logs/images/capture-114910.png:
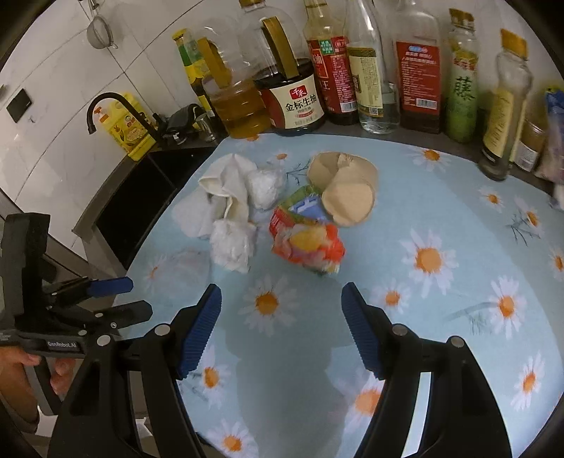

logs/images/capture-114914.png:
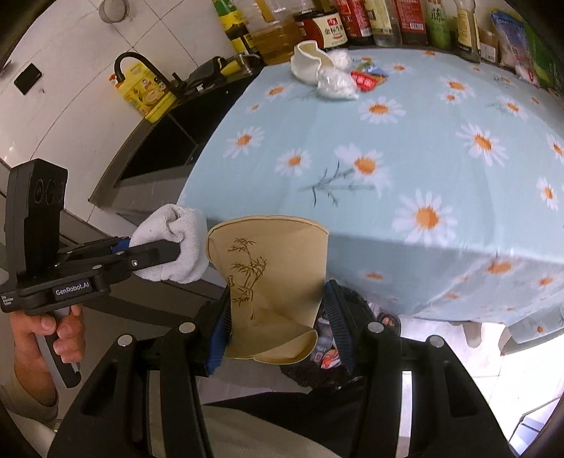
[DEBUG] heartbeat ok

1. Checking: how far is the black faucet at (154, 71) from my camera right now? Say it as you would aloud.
forty-four centimetres
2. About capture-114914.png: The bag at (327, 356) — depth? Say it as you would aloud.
forty-six centimetres
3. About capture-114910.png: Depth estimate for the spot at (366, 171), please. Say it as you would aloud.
nineteen centimetres
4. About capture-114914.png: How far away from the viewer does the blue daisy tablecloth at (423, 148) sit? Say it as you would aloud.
seventeen centimetres
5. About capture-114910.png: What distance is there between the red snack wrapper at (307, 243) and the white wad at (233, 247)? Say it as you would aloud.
eight centimetres
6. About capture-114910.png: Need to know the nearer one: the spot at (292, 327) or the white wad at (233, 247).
the spot at (292, 327)
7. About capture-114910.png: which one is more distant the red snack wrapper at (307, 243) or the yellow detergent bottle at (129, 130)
the yellow detergent bottle
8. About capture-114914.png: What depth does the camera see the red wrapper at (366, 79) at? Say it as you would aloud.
twenty-two centimetres
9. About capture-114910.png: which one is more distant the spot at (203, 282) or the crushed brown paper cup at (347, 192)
the spot at (203, 282)
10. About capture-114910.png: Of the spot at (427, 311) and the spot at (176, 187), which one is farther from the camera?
the spot at (176, 187)
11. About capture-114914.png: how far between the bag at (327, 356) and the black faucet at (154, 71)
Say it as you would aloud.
ninety-five centimetres
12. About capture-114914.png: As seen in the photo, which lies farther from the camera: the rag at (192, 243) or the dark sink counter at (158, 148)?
the dark sink counter
